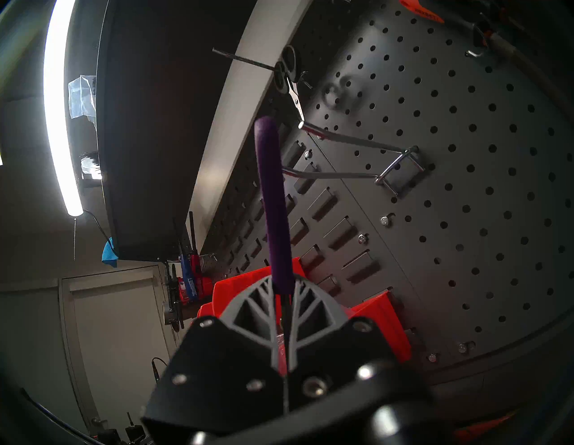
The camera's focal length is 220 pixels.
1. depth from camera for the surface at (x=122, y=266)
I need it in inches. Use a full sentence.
The surface at (x=122, y=266) has a depth from the camera of 88.8 in.
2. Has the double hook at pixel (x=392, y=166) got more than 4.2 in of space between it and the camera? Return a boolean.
true
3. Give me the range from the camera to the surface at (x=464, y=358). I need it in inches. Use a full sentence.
Measured from the camera, the surface at (x=464, y=358) is 6.9 in away.
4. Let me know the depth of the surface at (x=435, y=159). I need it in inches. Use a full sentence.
Looking through the camera, the surface at (x=435, y=159) is about 7.6 in away.
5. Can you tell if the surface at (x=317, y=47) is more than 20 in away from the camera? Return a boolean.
false
